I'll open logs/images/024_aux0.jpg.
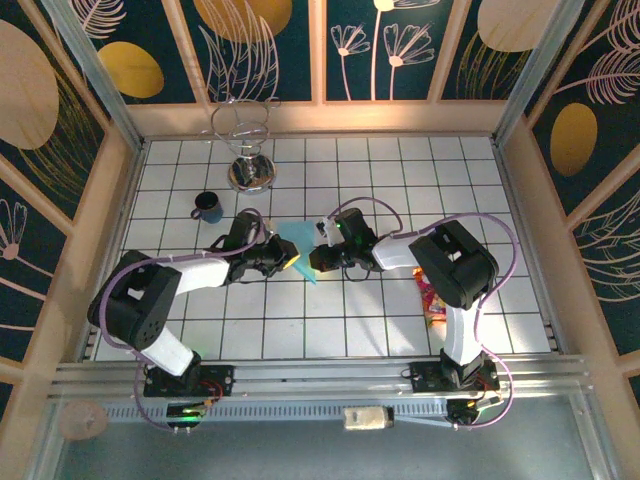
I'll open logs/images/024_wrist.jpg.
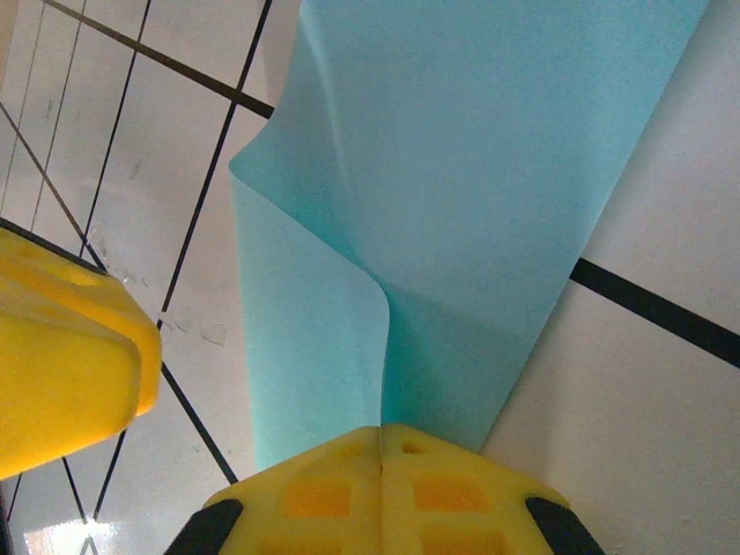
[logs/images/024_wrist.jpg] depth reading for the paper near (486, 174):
89 millimetres
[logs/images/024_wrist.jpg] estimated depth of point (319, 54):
125 millimetres
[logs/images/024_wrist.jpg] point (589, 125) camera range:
77 millimetres
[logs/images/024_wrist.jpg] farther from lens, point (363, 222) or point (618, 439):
point (363, 222)
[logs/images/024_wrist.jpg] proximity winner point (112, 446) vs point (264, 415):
point (264, 415)
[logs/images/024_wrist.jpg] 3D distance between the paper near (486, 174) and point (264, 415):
88 millimetres
